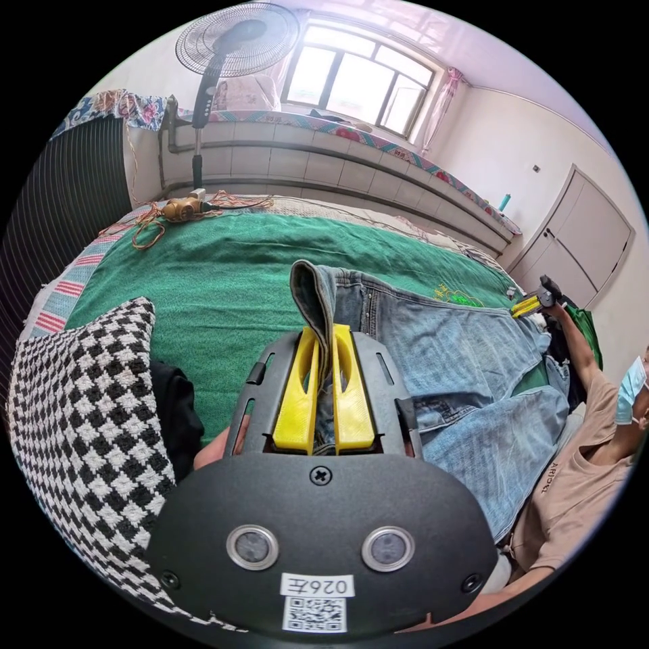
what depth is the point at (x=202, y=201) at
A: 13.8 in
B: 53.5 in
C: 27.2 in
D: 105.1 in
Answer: A: 13.8 in
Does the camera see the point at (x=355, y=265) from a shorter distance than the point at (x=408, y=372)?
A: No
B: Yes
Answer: A: No
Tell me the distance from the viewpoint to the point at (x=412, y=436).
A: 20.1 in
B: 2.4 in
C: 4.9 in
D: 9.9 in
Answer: B: 2.4 in
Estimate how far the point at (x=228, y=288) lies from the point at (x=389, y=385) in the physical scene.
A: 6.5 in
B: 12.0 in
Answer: B: 12.0 in
